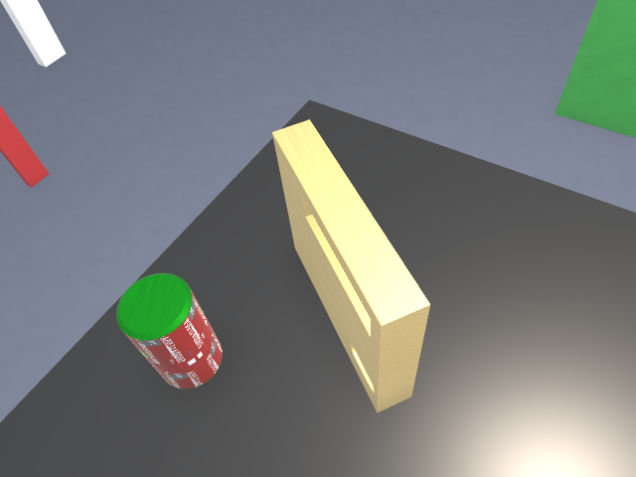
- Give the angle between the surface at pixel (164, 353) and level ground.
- ~90°
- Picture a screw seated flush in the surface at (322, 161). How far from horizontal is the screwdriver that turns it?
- ~90°
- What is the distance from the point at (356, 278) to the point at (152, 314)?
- ~18 cm
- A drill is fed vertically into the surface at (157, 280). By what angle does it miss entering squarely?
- ~1°
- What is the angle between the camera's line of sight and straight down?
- ~37°
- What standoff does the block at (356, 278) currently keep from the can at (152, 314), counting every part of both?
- ~12 cm
